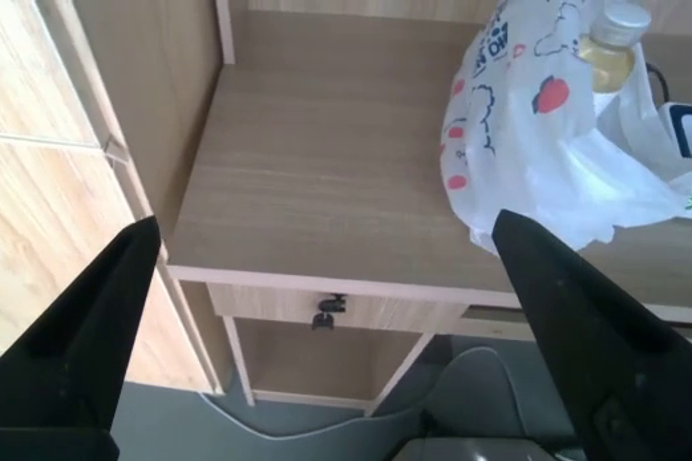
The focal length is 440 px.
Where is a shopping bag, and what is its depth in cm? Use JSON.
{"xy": [523, 133], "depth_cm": 32.9}
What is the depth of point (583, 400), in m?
0.091
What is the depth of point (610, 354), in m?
0.083
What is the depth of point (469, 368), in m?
1.032
